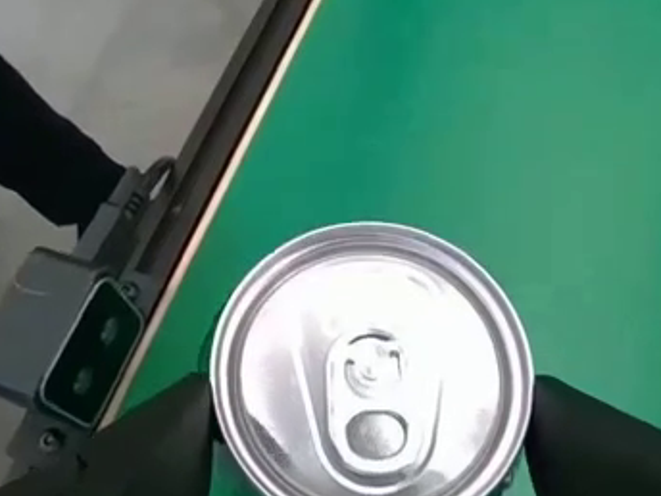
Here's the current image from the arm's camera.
Q1. What planar nudge makes the fingers point straight at the green lemon-lime aluminium can at column 371, row 373?
A1. Left: 0.0 in, then up: 0.3 in.

